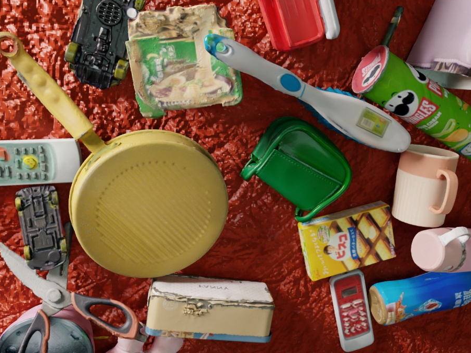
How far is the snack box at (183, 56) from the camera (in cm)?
57.7
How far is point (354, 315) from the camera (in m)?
0.751
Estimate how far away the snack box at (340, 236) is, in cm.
72.6
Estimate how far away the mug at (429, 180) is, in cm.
69.5
